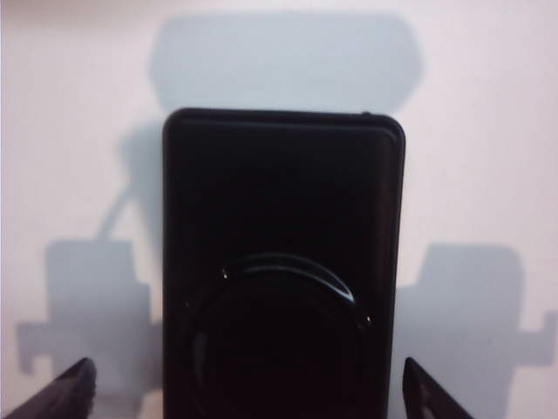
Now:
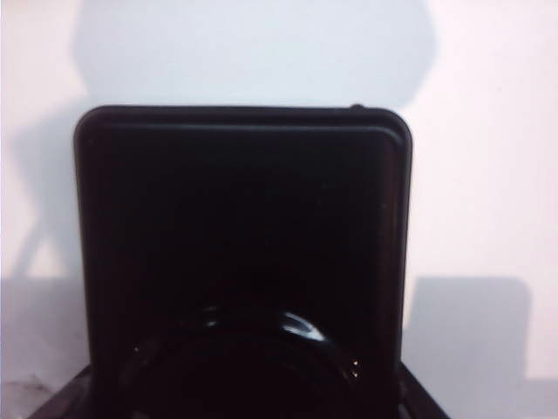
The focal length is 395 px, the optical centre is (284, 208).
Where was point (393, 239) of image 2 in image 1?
[390, 212]
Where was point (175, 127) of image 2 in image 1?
[237, 125]
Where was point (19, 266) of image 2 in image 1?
[110, 226]
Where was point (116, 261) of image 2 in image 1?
[189, 219]
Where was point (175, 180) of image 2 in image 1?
[235, 162]
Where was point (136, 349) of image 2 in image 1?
[199, 284]
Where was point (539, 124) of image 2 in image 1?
[505, 133]
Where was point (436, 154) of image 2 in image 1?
[426, 153]
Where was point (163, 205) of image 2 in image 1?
[225, 180]
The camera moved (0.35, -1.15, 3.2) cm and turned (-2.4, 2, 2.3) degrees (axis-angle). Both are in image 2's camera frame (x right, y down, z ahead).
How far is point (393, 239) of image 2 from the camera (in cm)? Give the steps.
Same point in image 1: (390, 212)
Lens distortion: small
Without the rotation = (390, 212) rotated by (2.4, -2, -2.3) degrees = (375, 192)
Parallax in y = 192 - 239 = -47 px
Pixels from centre = 192 - 208 = -16 px
Depth = (focal length * move down - pixels from centre * move ahead) / parallax = (395 * (-1.15) - (-16) * 3.2) / (-47) = (-454.25 - (-51.2)) / (-47) = -403.05 / (-47) = 8.6 cm
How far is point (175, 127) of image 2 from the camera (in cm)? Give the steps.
Same point in image 1: (237, 125)
Lens distortion: small
Without the rotation = (237, 125) rotated by (2.4, -2, -2.3) degrees = (219, 109)
Parallax in x = 219 - 175 = 44 px
Pixels from centre = 219 - 284 = -65 px
Depth = (focal length * move right - pixels from centre * move ahead) / parallax = (395 * 0.35 - (-65) * 3.2) / 44 = (138.25 - (-208)) / 44 = 346.25 / 44 = 7.9 cm
